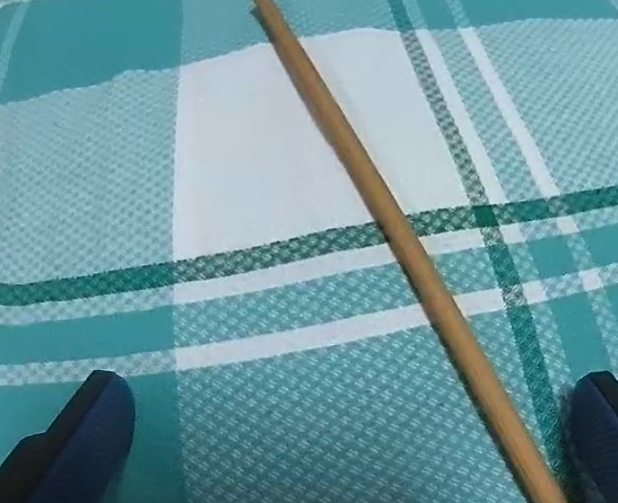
Operator: How distant is the spot at pixel (587, 418) from the spot at pixel (66, 475)? [inches] Digits only.
Robot: 3.9
Operator: For the spot at pixel (425, 100) and the spot at pixel (57, 425), which is farther from the camera?
Robot: spot at pixel (425, 100)
Operator: From this vantage point, how far off is the spot at pixel (152, 413)? [inches] Digits only.
Robot: 4.5
Operator: camera to the spot at pixel (204, 429) distance pls
[inches] Digits only.
Robot: 4.4
Operator: Checking: how far is the spot at pixel (265, 63) from the spot at pixel (152, 413)? [inches] Digits only.
Robot: 4.4
